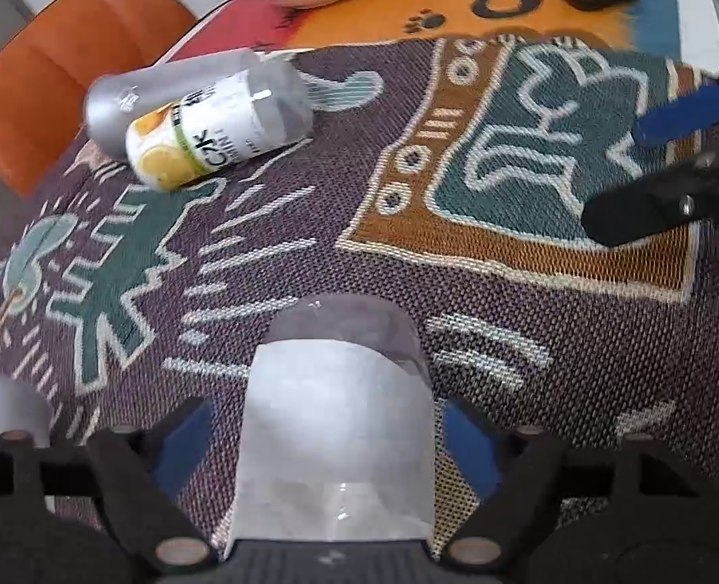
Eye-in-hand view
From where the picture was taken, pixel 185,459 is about five inches away.
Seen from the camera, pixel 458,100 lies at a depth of twelve inches.
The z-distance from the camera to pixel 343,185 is twelve inches.
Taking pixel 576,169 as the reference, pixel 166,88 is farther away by four inches.
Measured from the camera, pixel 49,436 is eleven inches away.
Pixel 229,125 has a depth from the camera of twelve inches.
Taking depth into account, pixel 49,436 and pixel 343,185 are ten inches apart.
